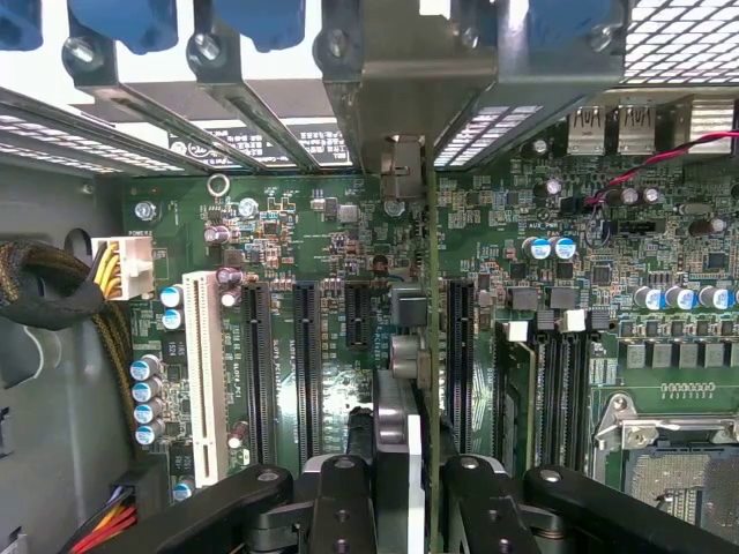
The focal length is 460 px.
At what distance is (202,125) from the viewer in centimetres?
10.5

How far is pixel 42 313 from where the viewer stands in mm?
128

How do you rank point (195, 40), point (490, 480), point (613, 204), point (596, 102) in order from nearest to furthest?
point (195, 40), point (490, 480), point (596, 102), point (613, 204)

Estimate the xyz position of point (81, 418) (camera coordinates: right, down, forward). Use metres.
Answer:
(-0.106, 0.050, 0.167)

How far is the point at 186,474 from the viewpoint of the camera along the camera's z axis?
189 mm

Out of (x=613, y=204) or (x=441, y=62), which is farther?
(x=613, y=204)

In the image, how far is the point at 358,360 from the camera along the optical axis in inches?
7.35

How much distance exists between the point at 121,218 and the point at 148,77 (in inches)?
4.98

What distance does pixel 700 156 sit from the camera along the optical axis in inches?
6.06

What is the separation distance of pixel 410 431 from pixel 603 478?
12.7 cm

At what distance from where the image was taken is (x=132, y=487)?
0.17 m

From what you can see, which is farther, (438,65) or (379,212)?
(379,212)

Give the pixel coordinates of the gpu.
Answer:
(398, 346)

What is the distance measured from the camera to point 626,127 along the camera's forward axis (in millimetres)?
160

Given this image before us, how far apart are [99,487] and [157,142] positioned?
0.14 meters

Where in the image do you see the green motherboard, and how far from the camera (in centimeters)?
(289, 231), 18.2 centimeters

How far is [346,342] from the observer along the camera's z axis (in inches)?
7.18

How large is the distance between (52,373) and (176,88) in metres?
0.12

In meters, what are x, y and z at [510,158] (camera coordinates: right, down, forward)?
(0.056, -0.048, 0.177)
